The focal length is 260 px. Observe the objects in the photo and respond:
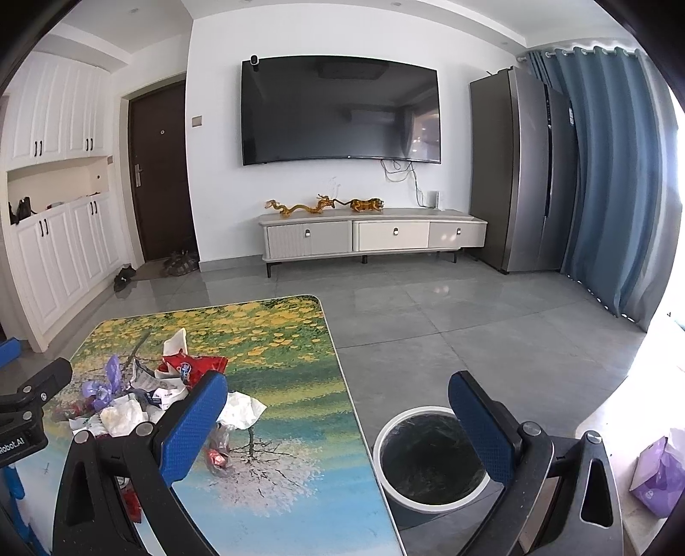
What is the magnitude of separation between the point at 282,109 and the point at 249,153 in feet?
1.361

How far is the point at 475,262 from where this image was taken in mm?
2102

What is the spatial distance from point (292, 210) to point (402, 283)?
0.940 metres

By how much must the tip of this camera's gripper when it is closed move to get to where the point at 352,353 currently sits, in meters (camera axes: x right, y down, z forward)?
(0.062, 0.201, 0.992)

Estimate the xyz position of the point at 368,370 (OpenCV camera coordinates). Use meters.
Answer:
(0.120, 0.288, 1.020)

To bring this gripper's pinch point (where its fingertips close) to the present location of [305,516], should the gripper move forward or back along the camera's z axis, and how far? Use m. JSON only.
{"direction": "forward", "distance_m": 0.053}

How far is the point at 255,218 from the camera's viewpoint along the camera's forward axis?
1.931 m

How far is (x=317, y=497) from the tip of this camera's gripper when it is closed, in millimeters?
175

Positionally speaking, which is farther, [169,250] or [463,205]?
[169,250]

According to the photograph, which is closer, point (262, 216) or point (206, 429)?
point (206, 429)

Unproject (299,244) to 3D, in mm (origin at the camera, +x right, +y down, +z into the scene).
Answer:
(-272, -369, 1789)

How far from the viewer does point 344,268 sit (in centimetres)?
197.8

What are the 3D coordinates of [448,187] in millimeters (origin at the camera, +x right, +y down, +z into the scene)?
(983, -994, 2065)

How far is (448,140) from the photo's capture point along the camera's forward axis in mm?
1855

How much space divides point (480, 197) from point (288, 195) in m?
1.658

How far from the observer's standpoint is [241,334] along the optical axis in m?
0.457

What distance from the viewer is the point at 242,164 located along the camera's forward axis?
5.630ft

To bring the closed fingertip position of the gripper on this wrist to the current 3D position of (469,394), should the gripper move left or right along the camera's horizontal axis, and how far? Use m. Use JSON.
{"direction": "right", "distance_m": 0.048}

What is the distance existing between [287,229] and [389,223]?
722mm

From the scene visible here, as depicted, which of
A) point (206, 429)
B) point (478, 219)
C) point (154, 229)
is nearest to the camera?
point (206, 429)

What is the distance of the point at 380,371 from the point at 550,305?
139.7 centimetres

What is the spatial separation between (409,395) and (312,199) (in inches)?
62.96

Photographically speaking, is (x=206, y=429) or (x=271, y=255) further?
(x=271, y=255)

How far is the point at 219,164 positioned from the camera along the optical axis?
1.684 meters

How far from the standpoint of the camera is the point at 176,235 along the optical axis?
2.376 meters

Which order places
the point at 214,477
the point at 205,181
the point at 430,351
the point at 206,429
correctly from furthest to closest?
the point at 205,181
the point at 430,351
the point at 214,477
the point at 206,429

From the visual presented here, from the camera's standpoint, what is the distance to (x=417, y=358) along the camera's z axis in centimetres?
107.1
